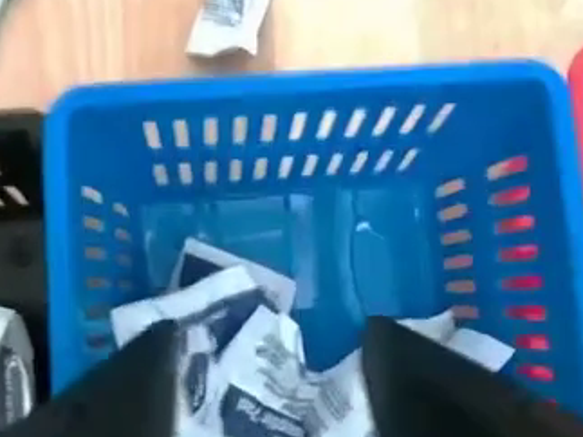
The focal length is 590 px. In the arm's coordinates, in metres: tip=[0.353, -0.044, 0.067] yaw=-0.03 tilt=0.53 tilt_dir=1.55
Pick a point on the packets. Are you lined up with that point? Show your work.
Packets: at (253, 403)
Spot straight below the gripper: (253, 340)
Gap right in the picture ≈ -0.001 m
Gap up in the picture ≈ -0.015 m
Picture right, in the arm's axes = (cos(yaw), sin(yaw)) = (cos(-0.03), sin(-0.03)) = (1.000, -0.030)
Picture up, in the arm's axes = (-sin(yaw), cos(yaw)) = (0.030, 1.000)
Move = gap right × picture right + gap up × picture up = -0.001 × (1.000, -0.030) + (-0.015) × (0.030, 1.000) = (-0.001, -0.015) m
Goal = tip + move = (0.353, -0.044) + (-0.001, -0.015) = (0.352, -0.059) m
Distance to move = √((-0.001)² + (-0.015)²) = 0.015 m
Lined up (within 0.02 m)? 0.015 < 0.02, so yes
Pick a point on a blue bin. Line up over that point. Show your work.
Blue bin: at (334, 147)
Spot straight below the gripper: (253, 340)
Gap right in the picture ≈ 0.021 m
Gap up in the picture ≈ 0.050 m
Picture right, in the arm's axes = (cos(yaw), sin(yaw)) = (cos(-0.03), sin(-0.03)) = (1.000, -0.030)
Picture up, in the arm's axes = (-sin(yaw), cos(yaw)) = (0.030, 1.000)
Move = gap right × picture right + gap up × picture up = 0.021 × (1.000, -0.030) + 0.050 × (0.030, 1.000) = (0.023, 0.049) m
Goal = tip + move = (0.353, -0.044) + (0.023, 0.049) = (0.376, 0.005) m
Distance to move = √(0.023² + 0.049²) = 0.054 m
Already lined up (within 0.02 m)? 0.054 ≥ 0.02, so no
